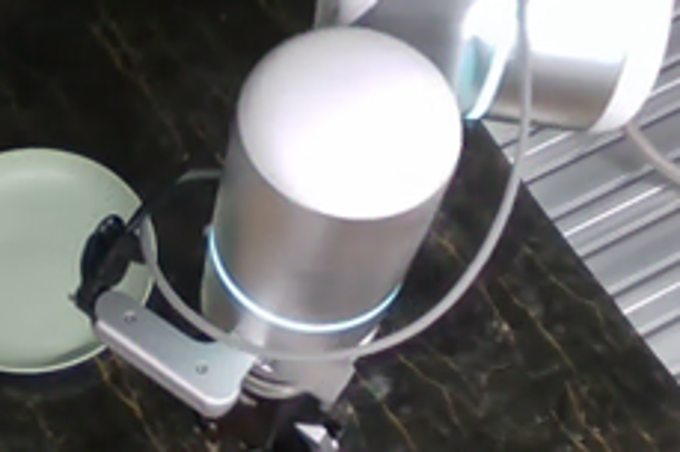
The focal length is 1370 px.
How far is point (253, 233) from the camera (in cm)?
60.4
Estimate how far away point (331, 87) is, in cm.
53.4
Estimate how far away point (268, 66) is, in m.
0.542
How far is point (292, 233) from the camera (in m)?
0.581
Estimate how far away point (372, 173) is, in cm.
53.1
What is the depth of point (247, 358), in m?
0.703
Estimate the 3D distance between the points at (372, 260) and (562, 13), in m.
0.154
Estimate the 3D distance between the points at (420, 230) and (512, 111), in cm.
11.1
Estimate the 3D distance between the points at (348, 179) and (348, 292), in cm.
9.8
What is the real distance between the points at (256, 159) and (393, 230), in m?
0.066
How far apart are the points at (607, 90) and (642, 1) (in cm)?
4.4
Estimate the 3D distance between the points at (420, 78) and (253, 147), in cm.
7.2
